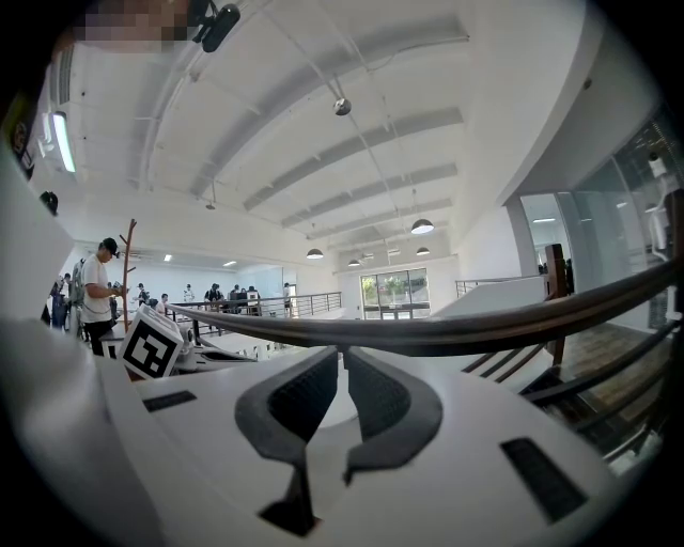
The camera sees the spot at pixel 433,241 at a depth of 579.7 cm.
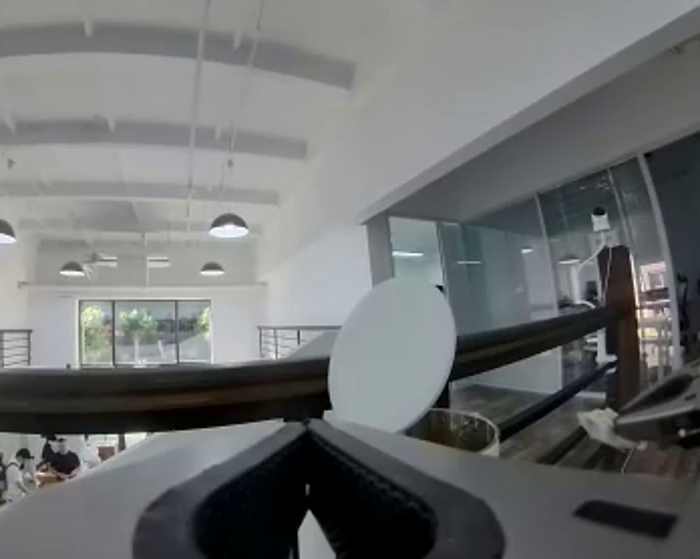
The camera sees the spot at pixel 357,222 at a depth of 367.2 cm.
